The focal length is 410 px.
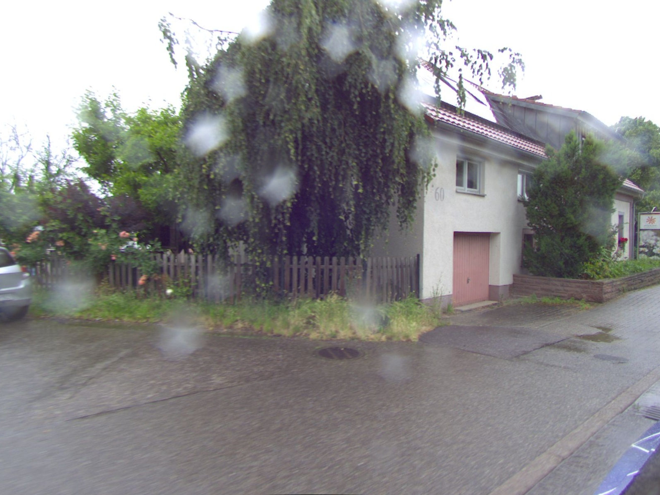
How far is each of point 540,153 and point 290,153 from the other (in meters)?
8.66

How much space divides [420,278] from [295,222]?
10.3 feet

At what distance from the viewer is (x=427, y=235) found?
30.2 feet

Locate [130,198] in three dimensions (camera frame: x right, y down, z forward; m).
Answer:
(-4.72, -1.12, 9.51)

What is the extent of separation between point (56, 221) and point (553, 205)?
1222cm

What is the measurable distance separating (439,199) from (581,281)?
4.86m

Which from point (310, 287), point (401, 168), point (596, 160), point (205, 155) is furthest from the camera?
point (596, 160)

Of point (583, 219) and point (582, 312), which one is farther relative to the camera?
point (583, 219)

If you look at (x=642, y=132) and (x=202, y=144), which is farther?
(x=642, y=132)

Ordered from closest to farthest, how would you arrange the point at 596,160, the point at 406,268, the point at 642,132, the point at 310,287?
the point at 310,287 < the point at 406,268 < the point at 596,160 < the point at 642,132

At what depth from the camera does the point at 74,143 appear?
36.2 feet

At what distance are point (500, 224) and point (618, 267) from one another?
4535 millimetres

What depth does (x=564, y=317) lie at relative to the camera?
8.45 metres

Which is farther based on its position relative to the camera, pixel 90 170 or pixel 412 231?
pixel 90 170

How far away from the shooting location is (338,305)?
7444 mm

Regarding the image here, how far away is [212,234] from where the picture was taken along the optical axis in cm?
876

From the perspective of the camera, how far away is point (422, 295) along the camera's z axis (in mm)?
9214

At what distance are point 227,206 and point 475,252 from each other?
695 cm

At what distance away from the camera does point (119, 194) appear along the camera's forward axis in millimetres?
9255

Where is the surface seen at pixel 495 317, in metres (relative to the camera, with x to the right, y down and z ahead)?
(3.51, 1.42, 8.85)

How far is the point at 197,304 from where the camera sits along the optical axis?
8.46 m

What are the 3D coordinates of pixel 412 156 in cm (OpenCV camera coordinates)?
(149, -159, 747)

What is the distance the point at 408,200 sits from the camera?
7.69m
